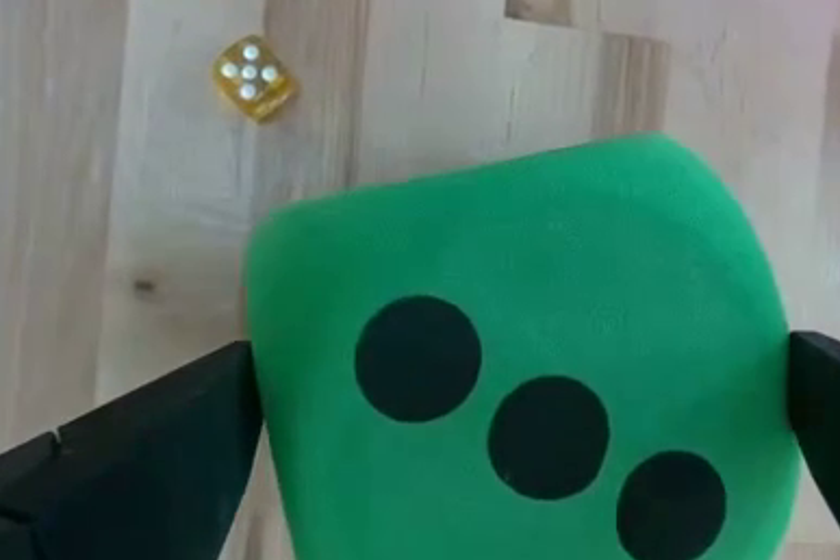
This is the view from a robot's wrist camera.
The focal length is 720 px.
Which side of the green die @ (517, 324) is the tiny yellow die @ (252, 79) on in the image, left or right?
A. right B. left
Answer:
B
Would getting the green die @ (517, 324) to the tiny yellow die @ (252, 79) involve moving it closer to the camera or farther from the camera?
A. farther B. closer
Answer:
A
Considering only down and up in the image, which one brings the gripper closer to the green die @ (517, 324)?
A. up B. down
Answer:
A
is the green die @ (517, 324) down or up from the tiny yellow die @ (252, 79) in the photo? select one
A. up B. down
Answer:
B
